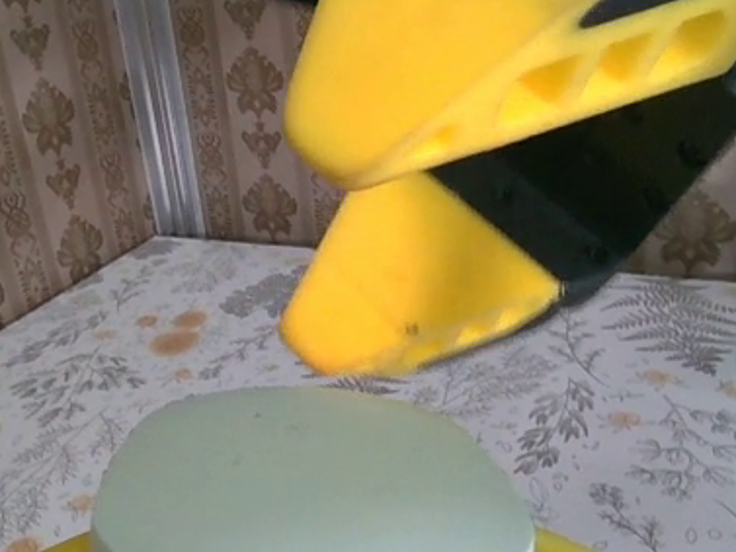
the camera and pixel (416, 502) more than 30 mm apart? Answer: yes
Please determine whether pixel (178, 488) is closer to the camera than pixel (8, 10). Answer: yes
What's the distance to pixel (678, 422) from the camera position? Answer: ~472 mm
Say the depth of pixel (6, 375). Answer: ~572 mm
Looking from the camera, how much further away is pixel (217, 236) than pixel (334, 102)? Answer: ~792 mm
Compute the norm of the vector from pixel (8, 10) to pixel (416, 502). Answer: ~715 mm
